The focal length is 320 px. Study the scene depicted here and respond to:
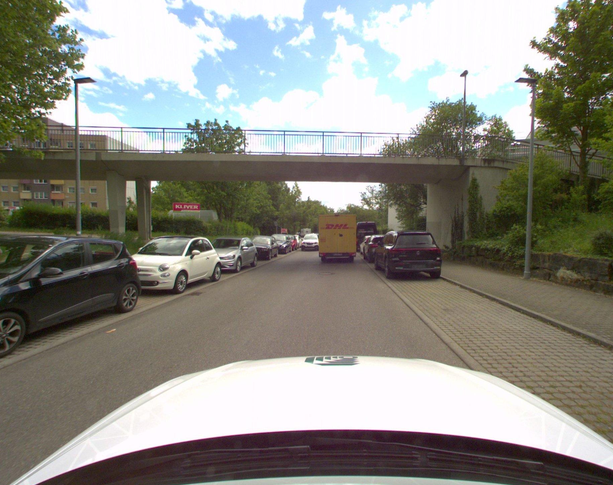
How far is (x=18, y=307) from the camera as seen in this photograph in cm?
466

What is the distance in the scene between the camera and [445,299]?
7079 mm

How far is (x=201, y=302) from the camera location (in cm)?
775

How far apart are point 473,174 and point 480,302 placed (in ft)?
39.7

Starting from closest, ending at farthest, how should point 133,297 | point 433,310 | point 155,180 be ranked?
point 433,310
point 133,297
point 155,180

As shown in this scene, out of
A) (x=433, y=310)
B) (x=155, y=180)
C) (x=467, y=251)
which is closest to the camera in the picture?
(x=433, y=310)

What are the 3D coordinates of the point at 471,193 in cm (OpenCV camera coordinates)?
(886, -258, 1673)

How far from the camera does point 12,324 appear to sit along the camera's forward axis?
4503 millimetres

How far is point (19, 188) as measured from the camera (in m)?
60.3

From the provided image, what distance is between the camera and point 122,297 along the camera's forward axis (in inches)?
257

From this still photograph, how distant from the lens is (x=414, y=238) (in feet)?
39.7

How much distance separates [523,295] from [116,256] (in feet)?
29.5

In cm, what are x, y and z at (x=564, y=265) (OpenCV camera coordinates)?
(729, 63, 869)

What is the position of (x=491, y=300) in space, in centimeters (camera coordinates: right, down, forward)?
(419, 128, 707)

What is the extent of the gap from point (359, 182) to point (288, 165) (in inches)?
229

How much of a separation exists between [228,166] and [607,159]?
15.1 meters

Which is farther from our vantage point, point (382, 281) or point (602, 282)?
point (382, 281)

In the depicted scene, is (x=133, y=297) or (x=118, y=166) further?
(x=118, y=166)

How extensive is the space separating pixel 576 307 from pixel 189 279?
9059mm

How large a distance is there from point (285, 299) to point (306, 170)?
1063 centimetres

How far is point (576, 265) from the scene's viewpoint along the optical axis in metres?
8.21

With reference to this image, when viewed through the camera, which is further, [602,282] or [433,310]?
[602,282]

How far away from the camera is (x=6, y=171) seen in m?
17.1
